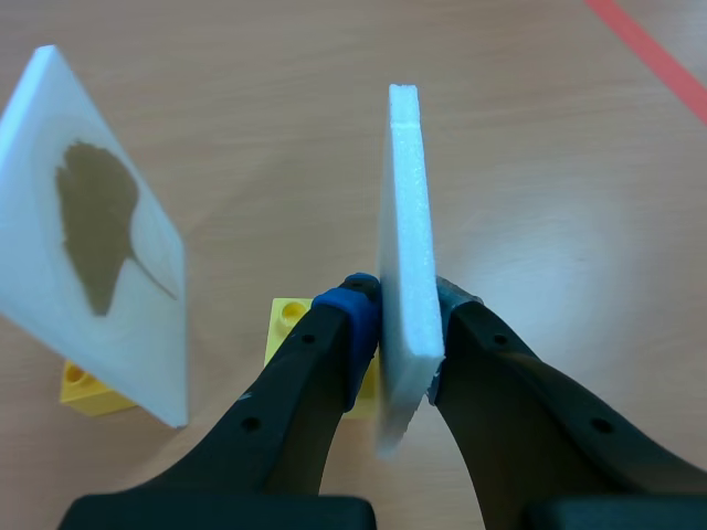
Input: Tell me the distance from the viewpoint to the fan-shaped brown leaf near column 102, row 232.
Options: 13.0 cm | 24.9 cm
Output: 13.0 cm
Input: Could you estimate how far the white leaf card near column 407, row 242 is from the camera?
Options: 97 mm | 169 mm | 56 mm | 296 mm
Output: 97 mm
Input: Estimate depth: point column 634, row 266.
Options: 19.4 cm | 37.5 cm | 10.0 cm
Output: 19.4 cm
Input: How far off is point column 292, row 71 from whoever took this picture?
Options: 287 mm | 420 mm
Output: 287 mm
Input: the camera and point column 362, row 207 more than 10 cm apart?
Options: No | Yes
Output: Yes
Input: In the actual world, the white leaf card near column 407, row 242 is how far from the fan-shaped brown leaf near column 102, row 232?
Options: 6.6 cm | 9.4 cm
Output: 9.4 cm
